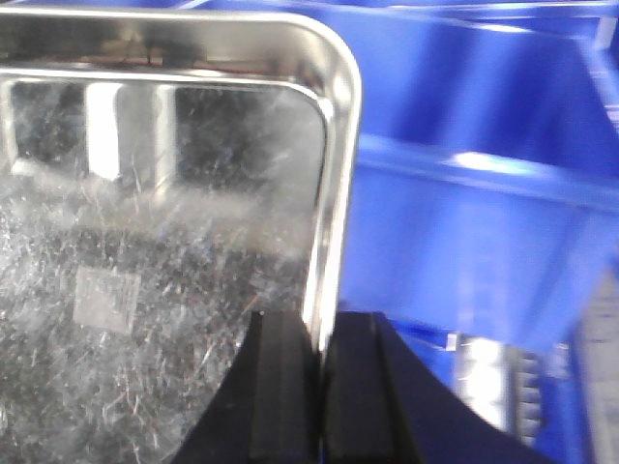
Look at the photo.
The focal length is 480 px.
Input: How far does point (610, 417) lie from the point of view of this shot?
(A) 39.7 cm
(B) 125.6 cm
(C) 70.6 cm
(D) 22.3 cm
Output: A
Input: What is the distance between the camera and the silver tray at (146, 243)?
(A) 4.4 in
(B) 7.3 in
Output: B
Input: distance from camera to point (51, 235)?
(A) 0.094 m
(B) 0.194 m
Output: B
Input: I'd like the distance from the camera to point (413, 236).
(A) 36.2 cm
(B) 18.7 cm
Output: A
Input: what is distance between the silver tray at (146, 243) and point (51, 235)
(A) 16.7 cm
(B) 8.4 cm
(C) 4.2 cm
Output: C
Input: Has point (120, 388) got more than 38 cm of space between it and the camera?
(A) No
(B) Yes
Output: A
